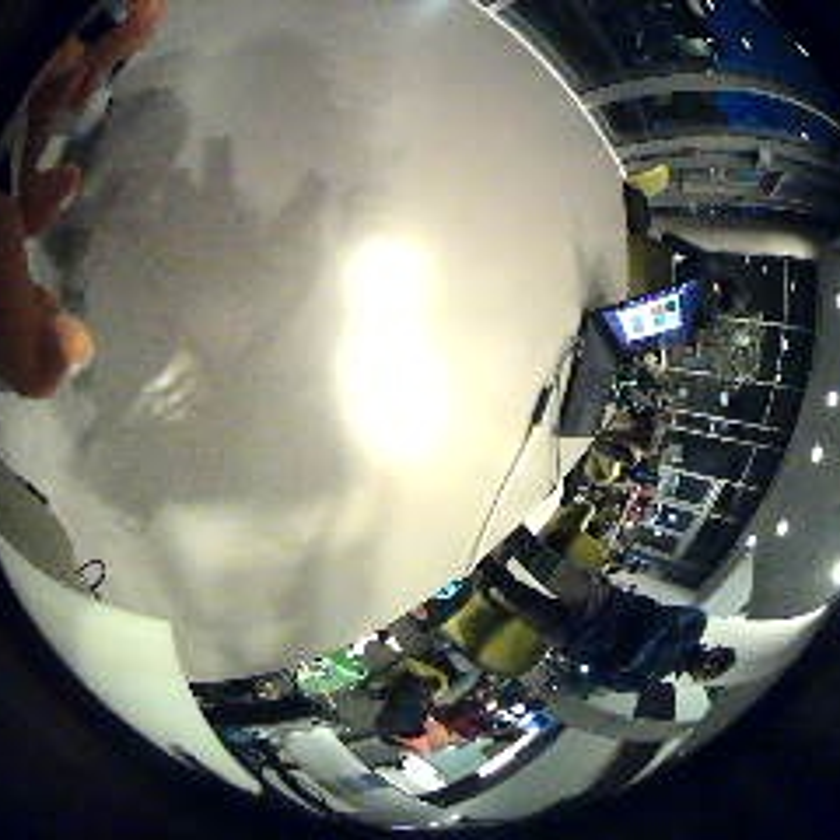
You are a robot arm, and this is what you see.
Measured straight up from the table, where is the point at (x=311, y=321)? Around 0.0 centimeters.
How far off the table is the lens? Around 18.2 centimeters.
